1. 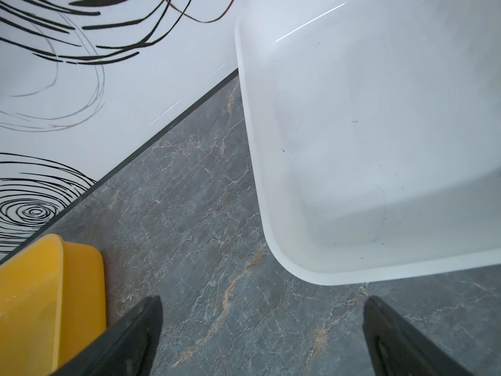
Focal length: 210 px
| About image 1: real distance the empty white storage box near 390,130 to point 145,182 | 14.9 inches |
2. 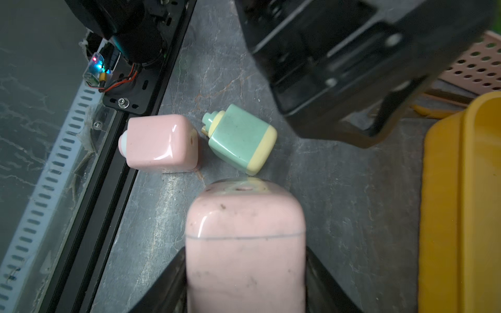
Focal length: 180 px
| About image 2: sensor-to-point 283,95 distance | 3.0 inches |
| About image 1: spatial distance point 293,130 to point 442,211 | 7.1 inches |
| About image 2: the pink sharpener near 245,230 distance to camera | 2.8 inches |
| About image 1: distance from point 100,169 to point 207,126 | 10.8 inches |
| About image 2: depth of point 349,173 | 10.3 inches |
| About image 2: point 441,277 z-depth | 7.8 inches |
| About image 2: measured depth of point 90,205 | 9.7 inches |
